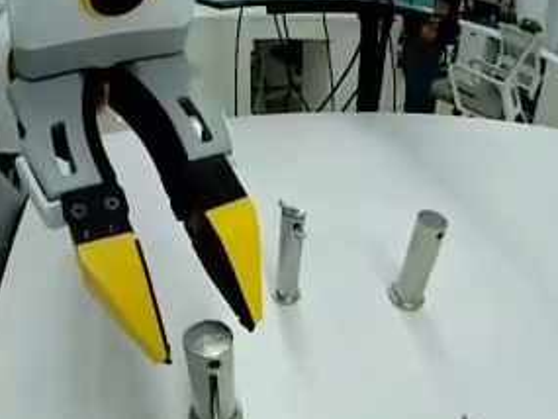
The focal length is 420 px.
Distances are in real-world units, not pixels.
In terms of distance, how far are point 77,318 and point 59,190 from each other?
0.444ft

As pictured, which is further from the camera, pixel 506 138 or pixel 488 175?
pixel 506 138

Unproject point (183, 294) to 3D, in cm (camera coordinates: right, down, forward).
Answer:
(-6.2, 5.5, 25.9)

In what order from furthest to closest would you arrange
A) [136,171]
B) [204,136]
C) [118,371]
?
1. [136,171]
2. [118,371]
3. [204,136]

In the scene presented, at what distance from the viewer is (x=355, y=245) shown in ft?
1.041

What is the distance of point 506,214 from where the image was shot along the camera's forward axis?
0.387m

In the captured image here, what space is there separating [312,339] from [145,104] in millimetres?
158

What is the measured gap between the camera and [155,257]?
0.949 feet

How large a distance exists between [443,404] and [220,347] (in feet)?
0.456

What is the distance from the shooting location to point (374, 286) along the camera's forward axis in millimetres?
279

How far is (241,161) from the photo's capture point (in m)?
0.428

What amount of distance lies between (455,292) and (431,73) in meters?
2.170

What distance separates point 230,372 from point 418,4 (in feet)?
5.982

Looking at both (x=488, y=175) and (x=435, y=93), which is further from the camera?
(x=435, y=93)

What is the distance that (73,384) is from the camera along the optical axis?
192 millimetres

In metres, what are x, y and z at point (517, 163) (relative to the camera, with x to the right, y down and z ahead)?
(0.337, -0.081, 0.516)

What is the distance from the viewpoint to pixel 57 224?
0.136 m

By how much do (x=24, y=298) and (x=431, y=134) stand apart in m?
0.524

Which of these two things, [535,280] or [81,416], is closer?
[81,416]

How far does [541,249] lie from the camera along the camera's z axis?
343 millimetres

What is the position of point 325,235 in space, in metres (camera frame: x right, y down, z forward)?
(0.037, 0.020, 0.325)

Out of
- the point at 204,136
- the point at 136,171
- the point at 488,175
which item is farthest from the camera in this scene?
the point at 488,175

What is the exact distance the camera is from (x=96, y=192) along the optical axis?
13.9 centimetres
